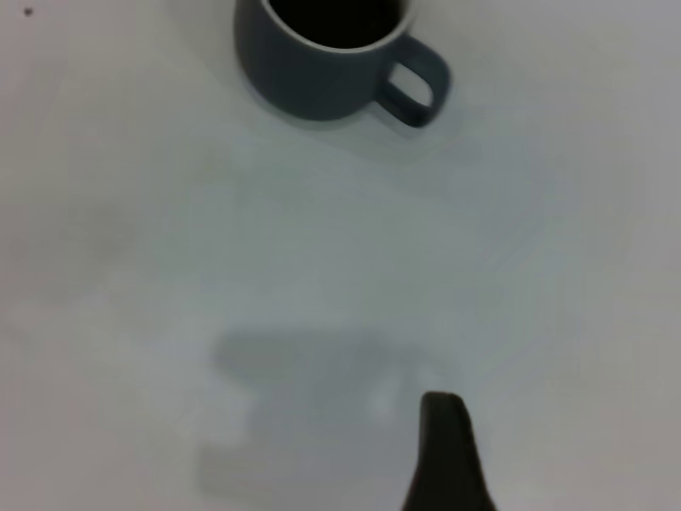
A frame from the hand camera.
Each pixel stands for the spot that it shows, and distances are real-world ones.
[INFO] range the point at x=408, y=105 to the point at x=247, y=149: 4.1 in
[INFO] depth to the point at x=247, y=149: 15.5 in
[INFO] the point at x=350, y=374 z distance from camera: 15.1 in
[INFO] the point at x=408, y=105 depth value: 16.1 in
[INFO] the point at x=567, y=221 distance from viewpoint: 17.0 in
